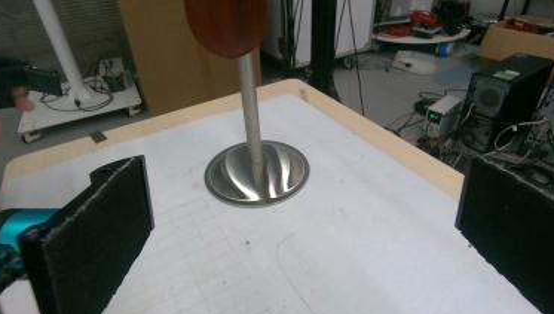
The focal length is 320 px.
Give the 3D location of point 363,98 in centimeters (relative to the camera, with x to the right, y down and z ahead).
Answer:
(54.9, -36.9, 207.2)

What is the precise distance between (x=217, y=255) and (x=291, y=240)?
82 mm

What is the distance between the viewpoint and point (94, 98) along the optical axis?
6.577 feet

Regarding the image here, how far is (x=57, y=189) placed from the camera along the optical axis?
45.0 centimetres

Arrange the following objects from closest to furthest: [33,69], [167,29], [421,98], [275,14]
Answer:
1. [33,69]
2. [167,29]
3. [421,98]
4. [275,14]

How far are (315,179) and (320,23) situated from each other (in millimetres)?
1109

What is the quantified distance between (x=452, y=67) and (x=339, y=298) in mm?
2565

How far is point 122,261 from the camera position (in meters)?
0.074

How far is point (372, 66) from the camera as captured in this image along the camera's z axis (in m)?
2.504

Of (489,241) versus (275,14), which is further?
(275,14)

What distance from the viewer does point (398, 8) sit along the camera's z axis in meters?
2.809

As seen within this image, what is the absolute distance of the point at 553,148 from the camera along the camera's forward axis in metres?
1.386

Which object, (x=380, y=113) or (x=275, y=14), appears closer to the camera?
(x=380, y=113)

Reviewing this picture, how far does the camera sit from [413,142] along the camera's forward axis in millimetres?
1625

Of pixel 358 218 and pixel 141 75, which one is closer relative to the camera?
pixel 358 218

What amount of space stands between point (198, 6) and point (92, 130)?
1866mm

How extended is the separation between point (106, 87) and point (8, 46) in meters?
0.680

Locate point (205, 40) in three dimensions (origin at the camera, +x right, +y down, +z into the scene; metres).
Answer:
(-0.065, -0.106, 0.293)

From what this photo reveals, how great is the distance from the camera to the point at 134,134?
592 millimetres

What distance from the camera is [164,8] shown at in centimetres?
165.8

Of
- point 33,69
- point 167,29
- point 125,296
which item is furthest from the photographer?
point 167,29

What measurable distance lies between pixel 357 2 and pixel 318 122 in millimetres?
1998

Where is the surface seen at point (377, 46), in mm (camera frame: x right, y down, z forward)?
(865, -942, 2776)
